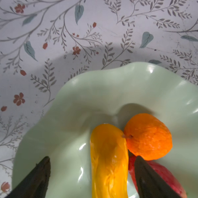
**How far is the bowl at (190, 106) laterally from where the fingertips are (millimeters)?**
112 mm to the right

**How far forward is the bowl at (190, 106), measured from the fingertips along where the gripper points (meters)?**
0.045 m

